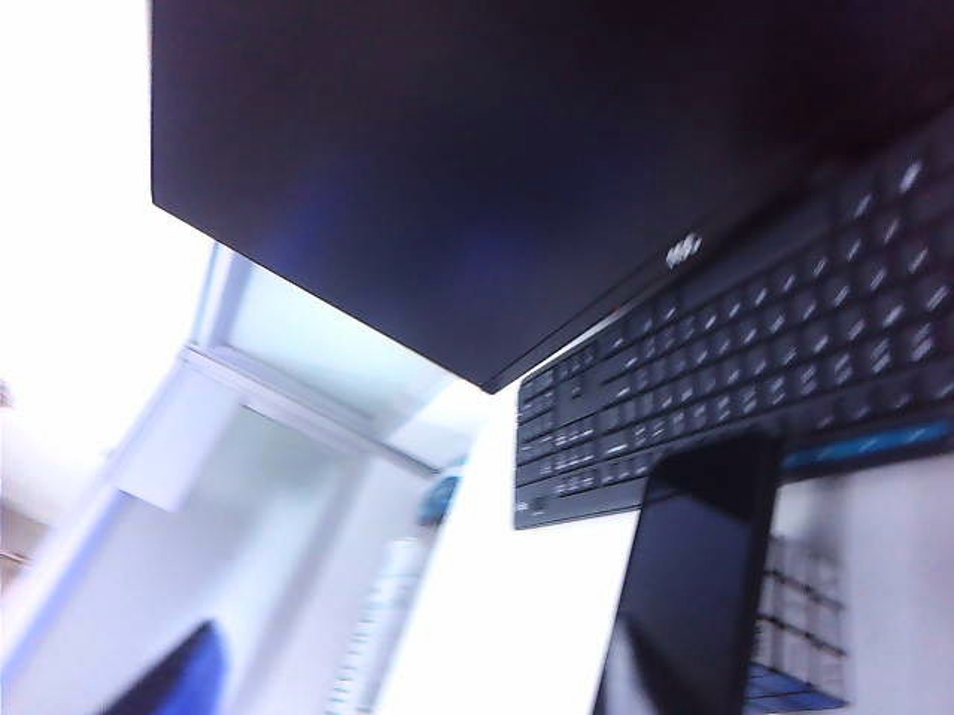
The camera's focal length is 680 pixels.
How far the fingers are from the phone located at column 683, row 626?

Around 211 mm

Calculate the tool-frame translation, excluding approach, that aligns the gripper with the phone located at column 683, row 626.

Right by 86 mm, down by 154 mm

